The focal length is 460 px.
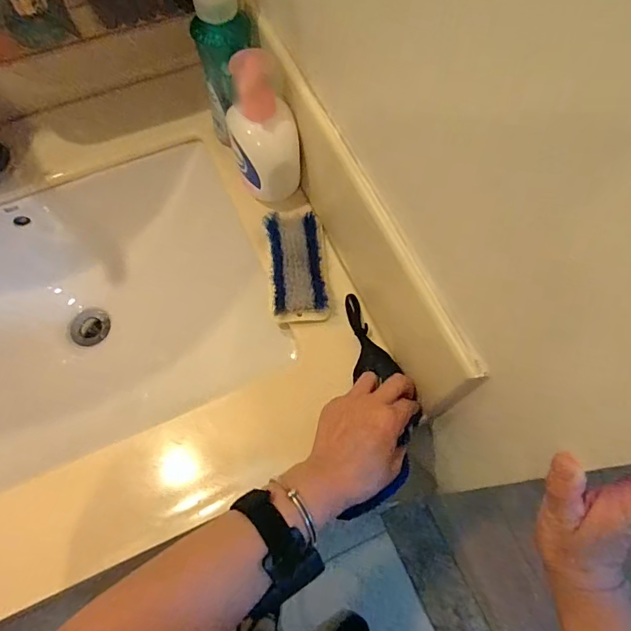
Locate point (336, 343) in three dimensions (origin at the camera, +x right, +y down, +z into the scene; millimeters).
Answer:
(23, 31, 525)

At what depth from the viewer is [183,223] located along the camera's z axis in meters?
0.73

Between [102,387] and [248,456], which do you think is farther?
[102,387]

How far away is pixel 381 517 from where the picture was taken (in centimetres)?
123.0

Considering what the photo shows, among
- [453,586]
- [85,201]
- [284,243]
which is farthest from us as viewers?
[453,586]

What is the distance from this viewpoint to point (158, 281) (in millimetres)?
768

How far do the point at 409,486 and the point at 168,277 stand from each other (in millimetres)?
868

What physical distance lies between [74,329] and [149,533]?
1.409 ft

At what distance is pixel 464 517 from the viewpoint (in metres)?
1.19

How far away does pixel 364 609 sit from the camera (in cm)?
117.2

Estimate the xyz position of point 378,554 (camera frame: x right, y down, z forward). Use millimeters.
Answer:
(164, 623, 1208)

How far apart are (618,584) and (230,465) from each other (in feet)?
1.11

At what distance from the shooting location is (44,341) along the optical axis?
734mm

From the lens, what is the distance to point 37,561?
441 mm

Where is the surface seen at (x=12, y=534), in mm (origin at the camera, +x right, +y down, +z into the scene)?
(-292, 211, 447)

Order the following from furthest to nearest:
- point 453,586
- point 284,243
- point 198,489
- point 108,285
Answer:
point 453,586 > point 108,285 > point 284,243 > point 198,489

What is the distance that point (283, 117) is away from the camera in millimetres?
492

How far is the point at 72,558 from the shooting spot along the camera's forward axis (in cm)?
44.2

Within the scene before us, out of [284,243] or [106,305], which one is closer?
[284,243]

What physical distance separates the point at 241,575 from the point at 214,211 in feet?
1.75

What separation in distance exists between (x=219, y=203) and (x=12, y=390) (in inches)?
16.90

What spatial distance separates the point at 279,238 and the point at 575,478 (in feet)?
1.24
